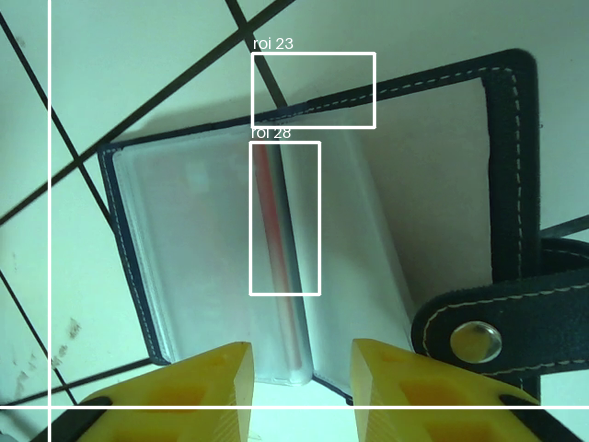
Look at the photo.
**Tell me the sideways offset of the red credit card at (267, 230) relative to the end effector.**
11 mm left.

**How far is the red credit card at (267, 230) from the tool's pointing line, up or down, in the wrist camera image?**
I'd say 15 mm up.

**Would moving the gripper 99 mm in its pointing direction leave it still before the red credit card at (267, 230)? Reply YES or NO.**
NO

